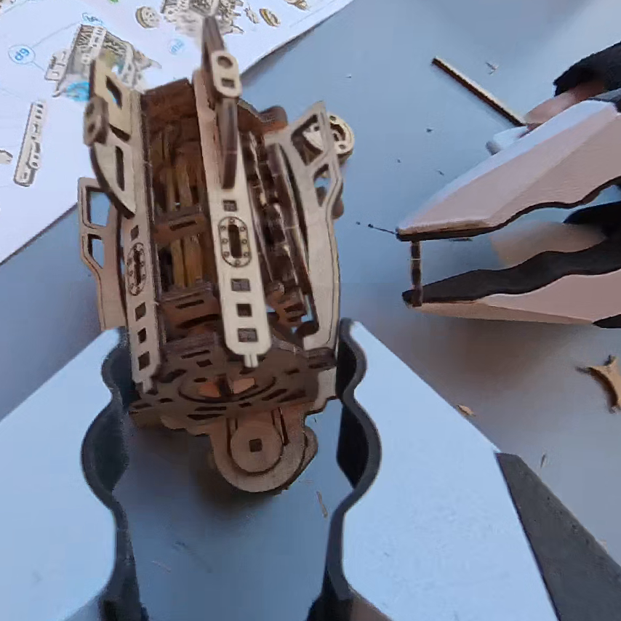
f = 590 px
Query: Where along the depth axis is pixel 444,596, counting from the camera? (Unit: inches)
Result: 2.7 in
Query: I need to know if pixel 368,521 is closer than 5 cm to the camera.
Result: no
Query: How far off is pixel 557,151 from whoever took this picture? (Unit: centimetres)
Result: 18.6 cm
